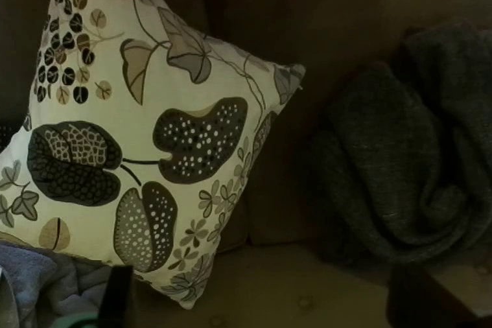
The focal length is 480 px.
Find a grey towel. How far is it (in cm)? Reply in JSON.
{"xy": [444, 139], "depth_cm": 72.4}
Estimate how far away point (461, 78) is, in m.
0.732
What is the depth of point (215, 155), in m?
0.661
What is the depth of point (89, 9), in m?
0.570
